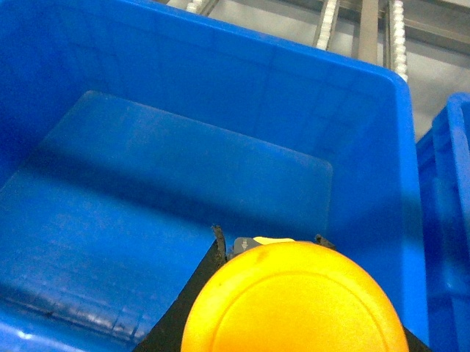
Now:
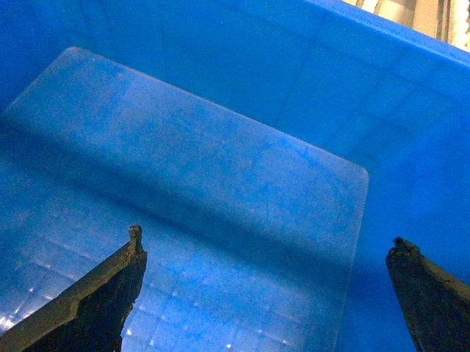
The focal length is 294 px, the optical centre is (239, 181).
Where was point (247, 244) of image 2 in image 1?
[240, 225]
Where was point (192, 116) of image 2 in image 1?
[188, 134]
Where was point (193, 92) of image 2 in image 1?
[187, 115]
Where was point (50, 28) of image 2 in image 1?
[75, 78]
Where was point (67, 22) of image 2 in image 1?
[87, 72]
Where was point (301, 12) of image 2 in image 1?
[258, 49]
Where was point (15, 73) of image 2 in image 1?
[50, 113]
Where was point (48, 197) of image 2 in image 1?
[81, 202]
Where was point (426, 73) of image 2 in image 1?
[350, 81]
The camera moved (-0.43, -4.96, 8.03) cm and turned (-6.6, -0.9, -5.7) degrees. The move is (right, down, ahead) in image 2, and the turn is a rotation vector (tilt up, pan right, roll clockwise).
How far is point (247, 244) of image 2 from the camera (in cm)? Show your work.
Same point in image 1: (240, 225)
Lens distortion: small
Without the rotation = (240, 225) rotated by (6.6, 0.9, 5.7) degrees = (242, 191)
Parallax in y = 191 - 244 = -53 px
Pixels from centre = 191 - 181 = 10 px
Depth = (focal length × move down - pixels from centre × move ahead) / parallax = (294 × (-4.96) - 10 × 8.03) / (-53) = (-1458.24 - 80.3) / (-53) = -1538.54 / (-53) = 29.0 cm
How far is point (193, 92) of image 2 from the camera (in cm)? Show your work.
Same point in image 1: (187, 115)
Lens distortion: small
Without the rotation = (187, 115) rotated by (6.6, 0.9, 5.7) degrees = (199, 74)
Parallax in y = 74 - 92 = -18 px
Pixels from centre = 74 - 181 = -107 px
Depth = (focal length × move down - pixels from centre × move ahead) / parallax = (294 × (-4.96) - (-107) × 8.03) / (-18) = (-1458.24 - (-859.21)) / (-18) = -599.03 / (-18) = 33.3 cm
